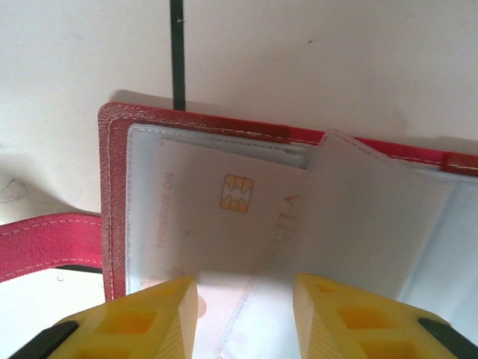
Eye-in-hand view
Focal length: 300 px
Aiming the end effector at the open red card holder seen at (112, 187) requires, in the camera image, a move up.
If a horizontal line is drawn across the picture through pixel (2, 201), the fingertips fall below it.
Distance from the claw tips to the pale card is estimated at 3cm.
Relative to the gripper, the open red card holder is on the left.
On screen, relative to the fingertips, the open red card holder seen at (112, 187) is higher.
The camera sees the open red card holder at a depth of 10cm.
